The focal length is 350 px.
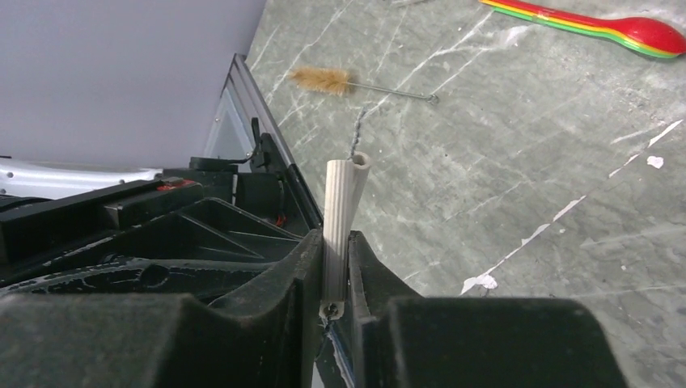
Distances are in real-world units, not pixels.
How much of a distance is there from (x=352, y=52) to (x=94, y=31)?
39.1 centimetres

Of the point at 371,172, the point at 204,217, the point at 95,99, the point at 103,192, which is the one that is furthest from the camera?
the point at 95,99

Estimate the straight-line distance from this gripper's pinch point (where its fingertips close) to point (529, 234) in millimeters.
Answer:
155

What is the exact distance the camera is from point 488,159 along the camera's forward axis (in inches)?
10.22

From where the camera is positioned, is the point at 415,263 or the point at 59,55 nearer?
the point at 415,263

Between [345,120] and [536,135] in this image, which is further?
[345,120]

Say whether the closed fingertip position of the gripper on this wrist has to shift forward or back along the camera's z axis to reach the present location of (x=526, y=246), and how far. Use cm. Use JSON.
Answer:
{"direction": "forward", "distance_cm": 8.8}

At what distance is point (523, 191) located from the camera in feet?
0.785

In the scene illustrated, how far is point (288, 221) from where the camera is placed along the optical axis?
463mm

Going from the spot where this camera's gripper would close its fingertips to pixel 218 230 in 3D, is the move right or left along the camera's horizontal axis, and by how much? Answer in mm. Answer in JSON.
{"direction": "left", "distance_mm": 57}

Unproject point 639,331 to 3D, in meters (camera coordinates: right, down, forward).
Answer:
(0.159, 0.076, 0.191)

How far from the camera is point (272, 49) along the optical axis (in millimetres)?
522

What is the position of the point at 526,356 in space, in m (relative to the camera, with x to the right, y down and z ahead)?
(0.015, 0.014, 0.030)

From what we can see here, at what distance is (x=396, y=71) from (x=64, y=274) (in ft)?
0.960

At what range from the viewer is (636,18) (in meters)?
0.189

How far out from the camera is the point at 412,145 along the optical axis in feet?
1.031

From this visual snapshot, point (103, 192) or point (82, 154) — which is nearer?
point (103, 192)

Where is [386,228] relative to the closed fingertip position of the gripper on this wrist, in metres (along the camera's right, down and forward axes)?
(0.041, 0.016, 0.190)

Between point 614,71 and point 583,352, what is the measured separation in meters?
0.232

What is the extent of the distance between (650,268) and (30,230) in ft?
0.927

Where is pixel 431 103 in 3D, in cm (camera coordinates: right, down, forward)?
(7.0, -7.5, 29.9)

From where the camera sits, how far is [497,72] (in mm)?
254

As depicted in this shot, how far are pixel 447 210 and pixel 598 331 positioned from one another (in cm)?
26.1

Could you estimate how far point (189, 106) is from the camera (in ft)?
2.122

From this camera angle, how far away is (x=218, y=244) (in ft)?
0.539

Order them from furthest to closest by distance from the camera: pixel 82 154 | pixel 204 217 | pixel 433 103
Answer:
1. pixel 82 154
2. pixel 433 103
3. pixel 204 217

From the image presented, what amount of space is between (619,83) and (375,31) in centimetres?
22.2
